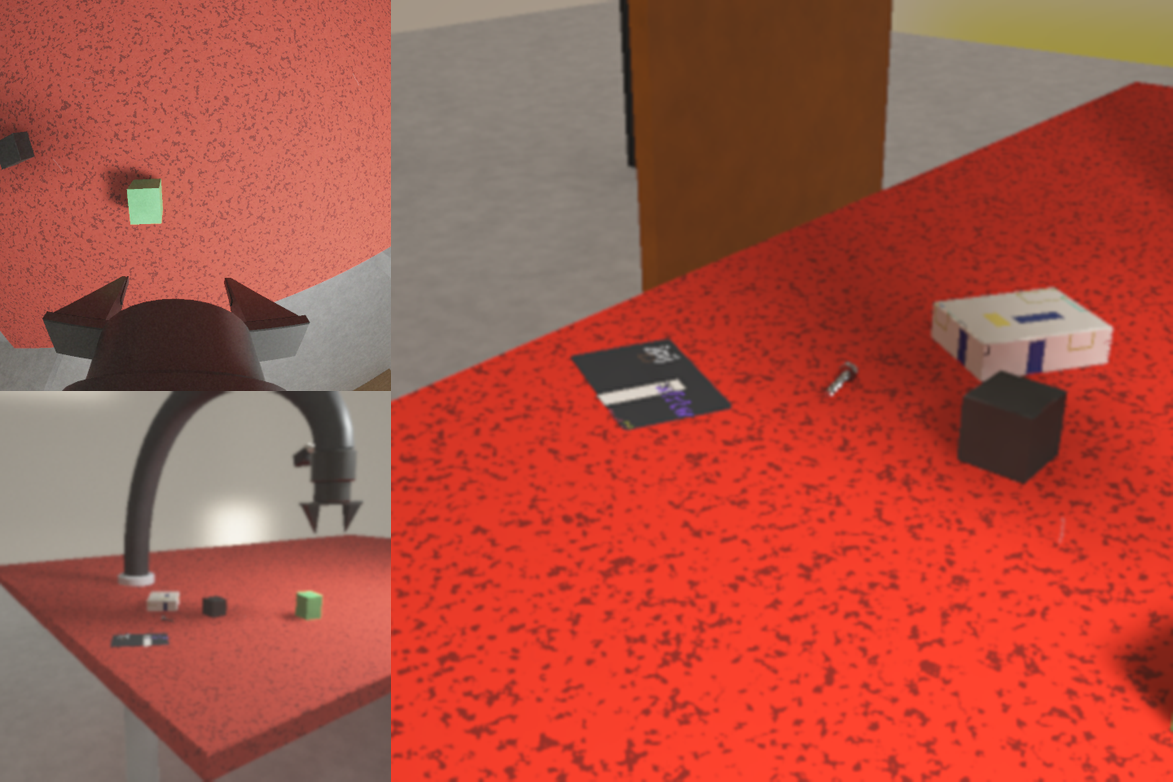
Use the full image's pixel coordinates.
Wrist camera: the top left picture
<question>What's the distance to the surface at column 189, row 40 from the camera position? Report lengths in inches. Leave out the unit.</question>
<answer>9.1</answer>
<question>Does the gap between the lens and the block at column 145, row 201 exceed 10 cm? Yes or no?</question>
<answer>yes</answer>
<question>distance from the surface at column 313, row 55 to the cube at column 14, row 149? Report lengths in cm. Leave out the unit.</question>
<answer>36.0</answer>
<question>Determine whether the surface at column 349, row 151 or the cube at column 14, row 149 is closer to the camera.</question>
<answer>cube at column 14, row 149</answer>
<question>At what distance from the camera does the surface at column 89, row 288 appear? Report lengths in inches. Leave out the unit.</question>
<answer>12.0</answer>
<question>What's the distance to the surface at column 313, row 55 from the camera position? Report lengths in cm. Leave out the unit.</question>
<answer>24.6</answer>
